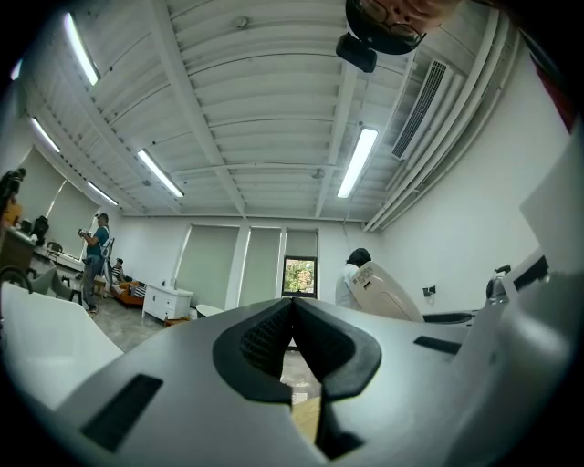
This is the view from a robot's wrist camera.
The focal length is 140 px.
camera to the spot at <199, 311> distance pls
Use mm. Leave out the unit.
1867

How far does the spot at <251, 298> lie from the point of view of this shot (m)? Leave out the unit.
2.945

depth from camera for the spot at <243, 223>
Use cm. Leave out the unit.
363.7

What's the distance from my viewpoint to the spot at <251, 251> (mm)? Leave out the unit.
3403

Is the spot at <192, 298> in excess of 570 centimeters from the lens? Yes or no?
no

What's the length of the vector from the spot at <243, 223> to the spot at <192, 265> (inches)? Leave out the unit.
72.8

